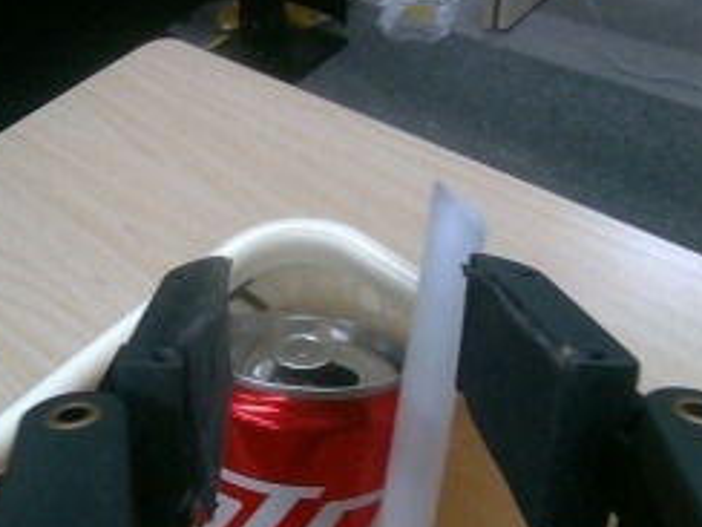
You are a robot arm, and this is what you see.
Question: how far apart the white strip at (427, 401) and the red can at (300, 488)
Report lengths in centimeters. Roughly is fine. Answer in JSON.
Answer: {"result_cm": 4}

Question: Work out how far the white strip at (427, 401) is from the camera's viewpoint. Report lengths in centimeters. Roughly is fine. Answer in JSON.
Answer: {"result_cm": 11}

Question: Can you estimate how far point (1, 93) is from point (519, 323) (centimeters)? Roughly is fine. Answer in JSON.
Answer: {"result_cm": 102}

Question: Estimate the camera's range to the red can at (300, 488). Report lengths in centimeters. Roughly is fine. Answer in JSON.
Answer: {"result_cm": 13}

